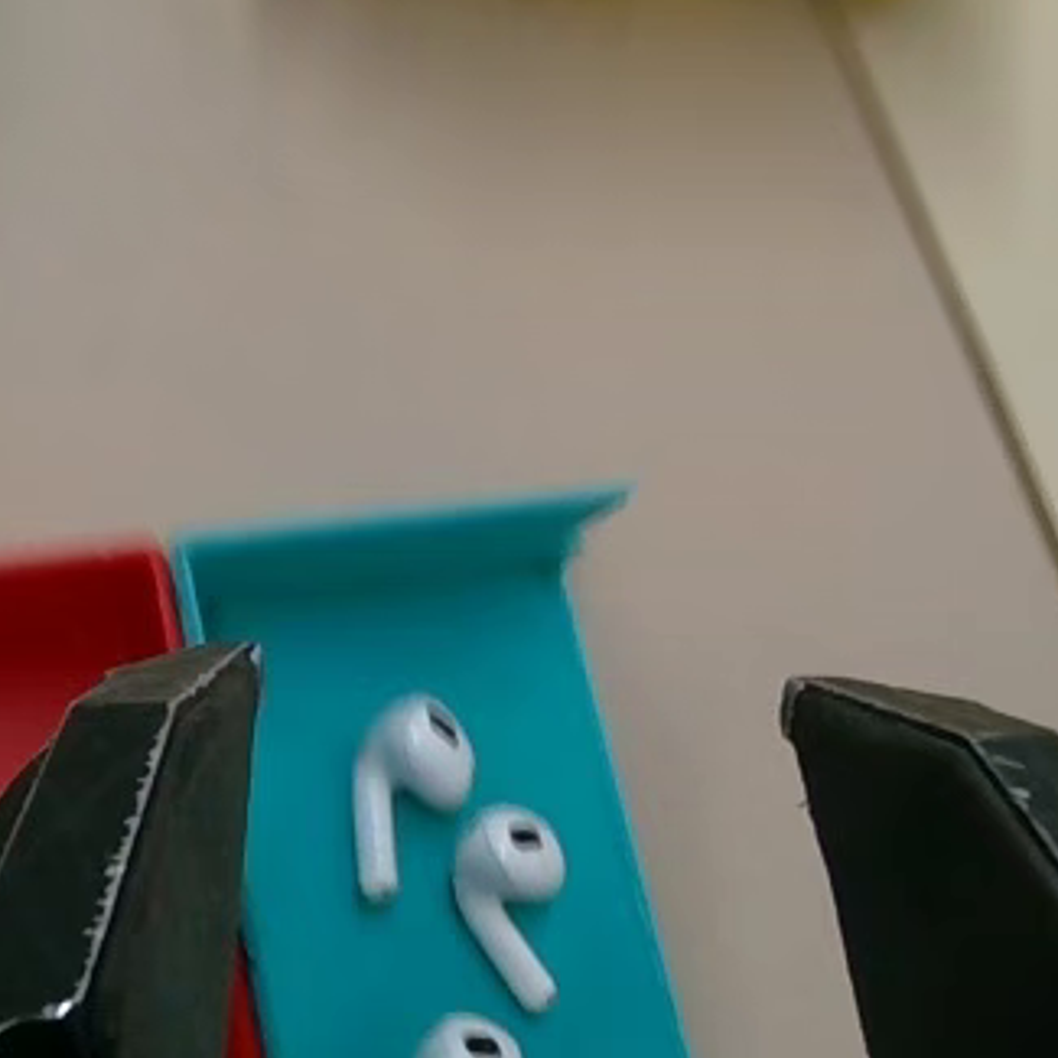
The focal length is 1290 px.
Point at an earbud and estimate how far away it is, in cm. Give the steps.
Position in the image: (509, 857)
Edge pixels: (501, 972), (514, 810)
Span in pixels = sqrt((514 - 501)**2 + (972 - 810)**2) = 163 px
Actual span ~ 2.4 cm
Distance = focal length * actual span / span in pixels = 1290 * 2.4 / 163 = 19.0 cm
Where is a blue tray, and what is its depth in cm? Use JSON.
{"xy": [330, 981], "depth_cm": 18.3}
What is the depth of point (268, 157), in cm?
23.1
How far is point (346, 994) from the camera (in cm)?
18.3
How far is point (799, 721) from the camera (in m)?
0.102
